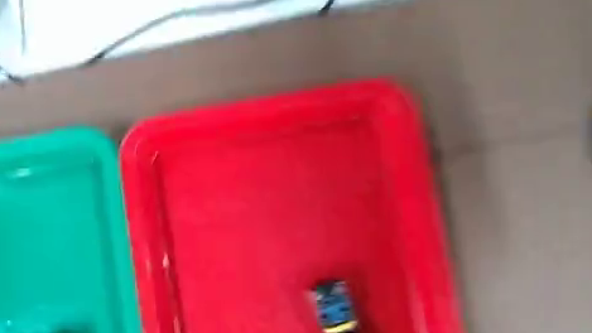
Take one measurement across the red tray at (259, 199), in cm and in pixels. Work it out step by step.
True size ~ 26.3 cm
Edges: (143, 320), (448, 266)
Apparent size = sqrt((448 - 143)**2 + (320 - 266)**2) = 310 px
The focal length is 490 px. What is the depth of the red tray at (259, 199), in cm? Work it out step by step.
Distance = focal length * true size / apparent size = 490 * 26.3 / 310 = 41.6 cm
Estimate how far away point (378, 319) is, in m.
0.435
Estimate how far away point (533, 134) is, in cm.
44.6
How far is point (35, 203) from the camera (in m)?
0.463
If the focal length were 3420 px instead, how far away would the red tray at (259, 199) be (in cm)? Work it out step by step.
Distance = focal length * true size / apparent size = 3420 * 26.3 / 310 = 290.1 cm
